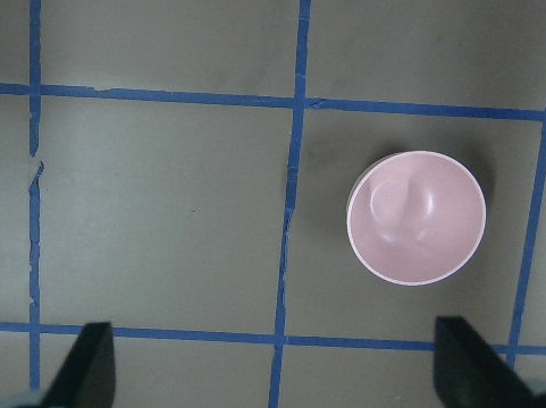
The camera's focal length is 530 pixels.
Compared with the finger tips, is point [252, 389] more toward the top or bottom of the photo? bottom
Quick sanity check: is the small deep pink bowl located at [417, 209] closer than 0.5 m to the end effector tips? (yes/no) yes
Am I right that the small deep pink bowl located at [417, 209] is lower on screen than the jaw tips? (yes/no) no
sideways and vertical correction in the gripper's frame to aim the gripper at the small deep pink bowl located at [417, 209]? right: 0.159 m, down: 0.040 m
